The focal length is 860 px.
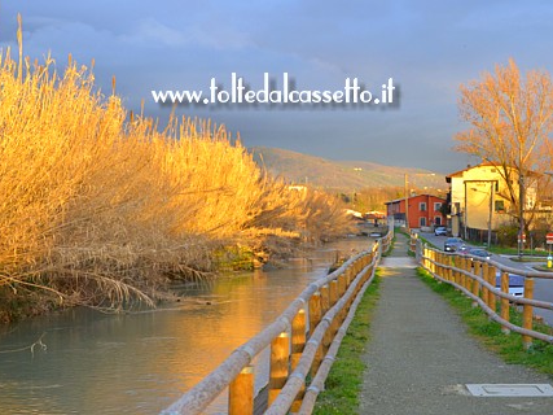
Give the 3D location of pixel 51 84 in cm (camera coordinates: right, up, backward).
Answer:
(-538, 292, -2054)

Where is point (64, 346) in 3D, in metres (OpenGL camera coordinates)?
(-4.67, -3.06, -18.90)

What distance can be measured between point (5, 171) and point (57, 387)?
4890 mm

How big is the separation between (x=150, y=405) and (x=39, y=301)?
10.6 meters

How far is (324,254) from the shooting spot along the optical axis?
211ft

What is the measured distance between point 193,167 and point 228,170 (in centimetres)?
459

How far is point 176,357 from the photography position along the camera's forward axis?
17.2 metres

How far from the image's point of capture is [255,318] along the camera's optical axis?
920 inches

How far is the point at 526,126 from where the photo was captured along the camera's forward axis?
61250 mm

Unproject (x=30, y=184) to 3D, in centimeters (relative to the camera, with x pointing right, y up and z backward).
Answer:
(-531, 49, -1856)

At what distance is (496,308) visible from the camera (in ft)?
55.8

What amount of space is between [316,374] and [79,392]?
6478mm

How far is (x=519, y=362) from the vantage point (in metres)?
11.2

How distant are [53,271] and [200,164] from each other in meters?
18.8

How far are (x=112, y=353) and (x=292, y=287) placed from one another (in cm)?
1617

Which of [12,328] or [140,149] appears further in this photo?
[140,149]

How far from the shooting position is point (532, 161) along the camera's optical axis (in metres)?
62.8

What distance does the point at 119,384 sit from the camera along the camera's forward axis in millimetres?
14671

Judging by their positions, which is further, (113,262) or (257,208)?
(257,208)

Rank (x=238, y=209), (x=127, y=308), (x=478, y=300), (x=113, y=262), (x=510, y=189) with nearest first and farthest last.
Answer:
(x=478, y=300), (x=113, y=262), (x=127, y=308), (x=238, y=209), (x=510, y=189)

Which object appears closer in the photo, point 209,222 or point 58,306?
point 58,306

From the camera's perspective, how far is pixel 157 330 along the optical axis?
70.1 ft

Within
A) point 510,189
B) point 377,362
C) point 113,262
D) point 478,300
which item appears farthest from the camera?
point 510,189
